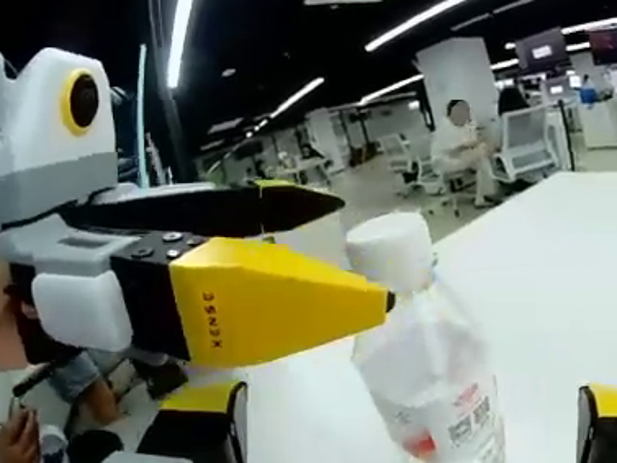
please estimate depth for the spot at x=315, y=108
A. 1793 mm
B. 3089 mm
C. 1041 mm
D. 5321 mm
D
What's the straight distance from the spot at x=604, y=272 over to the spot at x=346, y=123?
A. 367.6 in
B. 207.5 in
B
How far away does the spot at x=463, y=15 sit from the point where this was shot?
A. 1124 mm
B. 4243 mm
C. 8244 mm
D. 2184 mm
B
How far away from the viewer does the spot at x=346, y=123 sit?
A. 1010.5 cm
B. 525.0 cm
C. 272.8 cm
B
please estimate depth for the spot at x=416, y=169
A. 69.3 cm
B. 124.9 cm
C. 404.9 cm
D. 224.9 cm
C
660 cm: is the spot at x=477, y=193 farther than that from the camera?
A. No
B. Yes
A
